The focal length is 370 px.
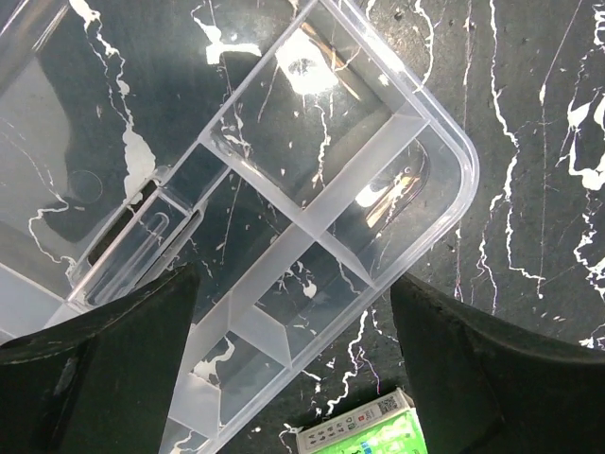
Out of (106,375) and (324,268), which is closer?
(106,375)

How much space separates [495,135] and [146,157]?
13.5 cm

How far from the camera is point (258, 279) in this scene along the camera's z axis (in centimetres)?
15.5

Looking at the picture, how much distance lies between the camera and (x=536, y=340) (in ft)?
0.255

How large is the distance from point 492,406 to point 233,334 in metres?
0.114

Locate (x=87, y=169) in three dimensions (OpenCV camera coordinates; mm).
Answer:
(-75, -22, 133)

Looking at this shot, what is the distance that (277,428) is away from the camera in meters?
0.185

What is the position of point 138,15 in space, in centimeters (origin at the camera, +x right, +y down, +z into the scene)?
(-5.1, -6.9, 11.9)

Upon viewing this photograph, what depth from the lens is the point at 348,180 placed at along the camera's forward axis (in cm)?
14.5

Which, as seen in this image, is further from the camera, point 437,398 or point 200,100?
point 200,100

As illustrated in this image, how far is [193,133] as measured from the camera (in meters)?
0.133

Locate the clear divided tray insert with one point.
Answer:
(311, 189)

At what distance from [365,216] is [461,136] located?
48 millimetres

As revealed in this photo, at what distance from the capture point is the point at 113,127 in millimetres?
129

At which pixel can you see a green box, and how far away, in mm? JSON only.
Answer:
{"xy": [364, 437], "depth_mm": 167}

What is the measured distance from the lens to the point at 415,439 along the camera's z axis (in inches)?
6.69

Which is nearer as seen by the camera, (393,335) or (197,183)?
(197,183)

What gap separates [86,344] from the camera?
7.4 cm

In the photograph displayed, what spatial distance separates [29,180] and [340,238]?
11.9cm
